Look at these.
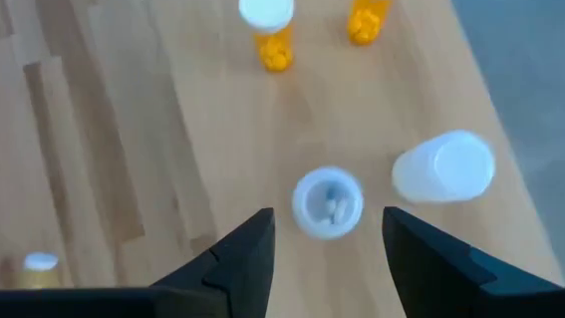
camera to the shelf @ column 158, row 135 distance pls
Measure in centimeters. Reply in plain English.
From the lens, the shelf @ column 158, row 135 is about 37.2 cm away.
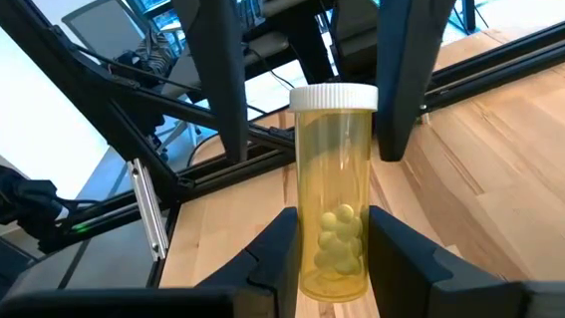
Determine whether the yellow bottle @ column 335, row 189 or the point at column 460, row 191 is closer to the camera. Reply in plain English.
In the depth comparison of the yellow bottle @ column 335, row 189 and the point at column 460, row 191, the closer one is the yellow bottle @ column 335, row 189.
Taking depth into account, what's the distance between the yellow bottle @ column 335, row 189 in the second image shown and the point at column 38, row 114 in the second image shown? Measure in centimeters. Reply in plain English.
Measured in 3D, the distance from the yellow bottle @ column 335, row 189 in the second image shown to the point at column 38, row 114 in the second image shown is 324.0 cm.
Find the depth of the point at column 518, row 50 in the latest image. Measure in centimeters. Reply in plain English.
The camera is separated from the point at column 518, row 50 in the latest image by 47.4 cm.
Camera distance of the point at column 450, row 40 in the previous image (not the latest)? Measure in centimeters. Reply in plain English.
From where the picture was taken, the point at column 450, row 40 in the previous image (not the latest) is about 21.5 cm away.
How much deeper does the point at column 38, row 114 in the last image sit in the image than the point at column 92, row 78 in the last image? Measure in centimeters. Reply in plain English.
How much farther the point at column 38, row 114 in the last image is than the point at column 92, row 78 in the last image from the camera: 224.0 cm.
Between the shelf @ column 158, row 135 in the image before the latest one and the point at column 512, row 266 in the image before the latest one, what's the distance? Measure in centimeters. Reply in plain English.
Measured in 3D, the distance from the shelf @ column 158, row 135 in the image before the latest one to the point at column 512, row 266 in the image before the latest one is 36.4 cm.
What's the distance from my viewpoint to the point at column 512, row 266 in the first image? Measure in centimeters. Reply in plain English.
The distance from the camera to the point at column 512, row 266 in the first image is 6.2 cm.
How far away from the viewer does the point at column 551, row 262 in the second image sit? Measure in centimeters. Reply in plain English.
The distance from the camera to the point at column 551, row 262 in the second image comes out to 25.7 cm.
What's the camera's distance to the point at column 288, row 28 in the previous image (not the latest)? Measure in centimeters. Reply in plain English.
From where the picture was taken, the point at column 288, row 28 in the previous image (not the latest) is about 17.5 cm away.
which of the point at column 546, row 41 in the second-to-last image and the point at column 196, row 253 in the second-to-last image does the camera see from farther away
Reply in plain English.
Looking at the point at column 546, row 41 in the second-to-last image and the point at column 196, row 253 in the second-to-last image, the one further back is the point at column 546, row 41 in the second-to-last image.
